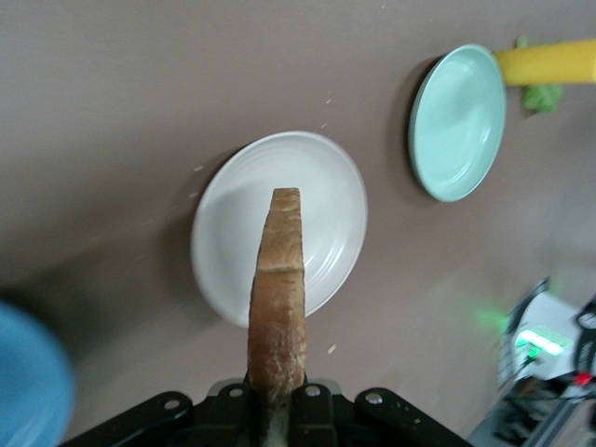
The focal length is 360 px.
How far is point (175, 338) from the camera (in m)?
0.34
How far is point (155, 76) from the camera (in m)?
0.28
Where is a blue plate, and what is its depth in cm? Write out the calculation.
Position in the image: (458, 112)
Edge pixels: (440, 199), (474, 45)
Span in the image = sqrt((474 - 440)^2 + (199 - 45)^2) = 158 px
True span: about 20.0 cm
Depth = focal length * true span / span in the image = 360 * 20.0 / 158 = 45.6 cm
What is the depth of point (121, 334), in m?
0.31
